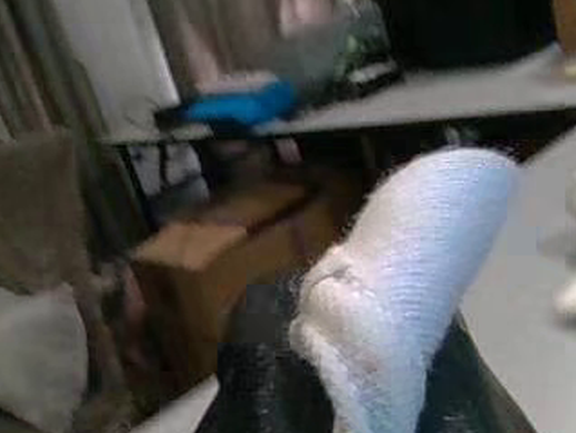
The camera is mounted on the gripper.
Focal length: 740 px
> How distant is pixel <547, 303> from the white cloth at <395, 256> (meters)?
0.579 meters
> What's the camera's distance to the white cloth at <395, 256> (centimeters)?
6.6 centimeters
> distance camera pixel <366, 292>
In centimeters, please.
6.3 centimeters
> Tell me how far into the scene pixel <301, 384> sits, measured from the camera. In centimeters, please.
6.2 centimeters
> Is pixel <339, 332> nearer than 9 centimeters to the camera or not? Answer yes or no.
Yes
